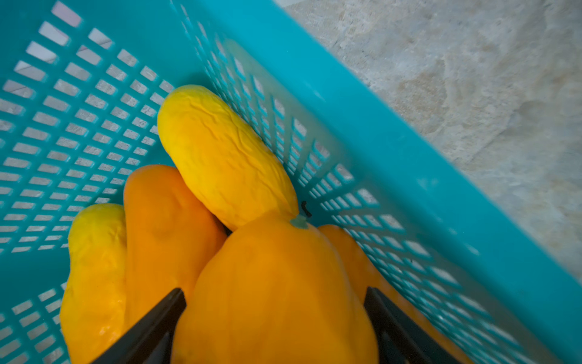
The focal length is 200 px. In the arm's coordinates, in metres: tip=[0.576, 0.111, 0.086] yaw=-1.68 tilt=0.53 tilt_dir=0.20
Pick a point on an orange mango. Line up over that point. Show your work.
Orange mango: pixel (271, 268)
Where the gripper would land: (279, 298)
Gap right in the image ~ 0.002 m
Gap up in the image ~ 0.022 m
Image right, in the arm's axes = (cos(yaw), sin(yaw)) = (cos(-1.68), sin(-1.68)) = (-0.109, -0.994)
Image up, in the arm's axes = (-sin(yaw), cos(yaw)) = (0.994, -0.109)
Move = gap right * image right + gap up * image up = 0.002 * (-0.109, -0.994) + 0.022 * (0.994, -0.109) = (0.022, -0.004) m
Goal = tip + move = (0.576, 0.111) + (0.022, -0.004) = (0.598, 0.107) m
Distance to move = sqrt(0.022**2 + (-0.004)**2) = 0.022 m
Lined up to begin with (within 0.02 m)? 0.022 >= 0.02, so no
